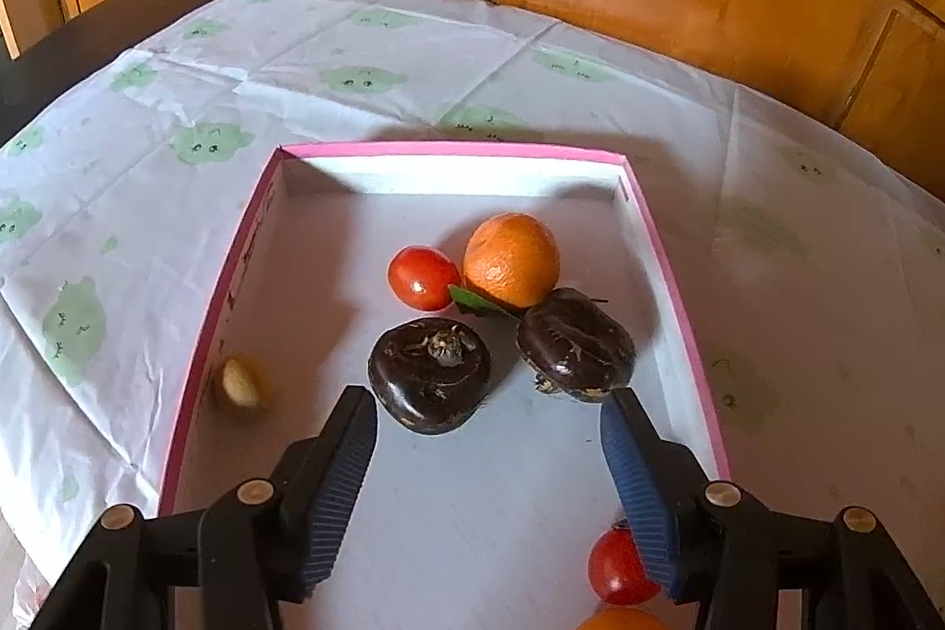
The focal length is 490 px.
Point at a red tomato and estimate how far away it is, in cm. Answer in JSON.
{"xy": [421, 273], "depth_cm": 19.7}
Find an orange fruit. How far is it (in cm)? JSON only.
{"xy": [510, 258], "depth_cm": 19.0}
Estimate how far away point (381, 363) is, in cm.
16.5
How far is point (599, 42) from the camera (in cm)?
41.1
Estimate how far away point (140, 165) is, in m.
0.266
